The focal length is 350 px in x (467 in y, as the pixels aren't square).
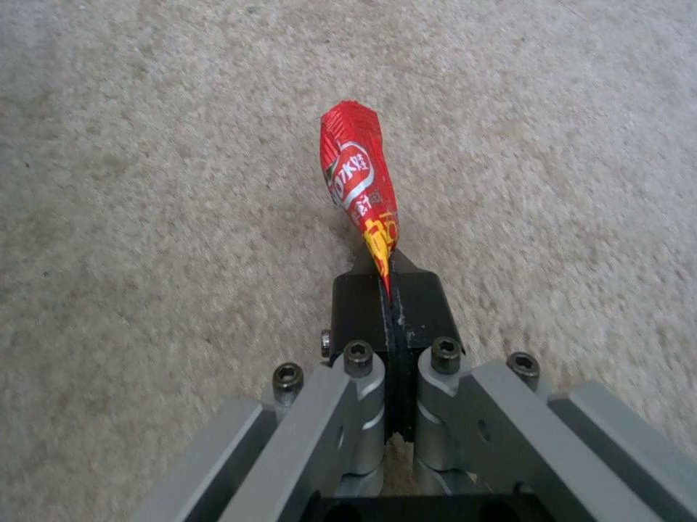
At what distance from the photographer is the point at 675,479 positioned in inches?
2.31

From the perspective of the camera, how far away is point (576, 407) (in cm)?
7.3

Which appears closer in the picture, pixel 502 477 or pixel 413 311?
pixel 502 477

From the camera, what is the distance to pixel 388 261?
12.3cm

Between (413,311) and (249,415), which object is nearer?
(249,415)

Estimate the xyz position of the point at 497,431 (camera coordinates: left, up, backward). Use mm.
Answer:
(-30, -26, -72)

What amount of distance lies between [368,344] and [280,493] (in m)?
0.041

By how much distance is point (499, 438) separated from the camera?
0.072 m

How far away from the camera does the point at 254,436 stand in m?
0.077

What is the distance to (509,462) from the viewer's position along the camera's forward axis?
2.75 inches

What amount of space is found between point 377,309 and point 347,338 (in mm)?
14

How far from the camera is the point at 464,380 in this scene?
8.2cm

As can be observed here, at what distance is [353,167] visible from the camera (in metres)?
0.127

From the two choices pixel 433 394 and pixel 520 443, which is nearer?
pixel 520 443

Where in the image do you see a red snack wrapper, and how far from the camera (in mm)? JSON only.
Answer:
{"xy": [359, 173], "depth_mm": 127}

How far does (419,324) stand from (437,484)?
3.4cm

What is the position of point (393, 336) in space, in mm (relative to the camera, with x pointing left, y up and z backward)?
(-13, -17, -107)
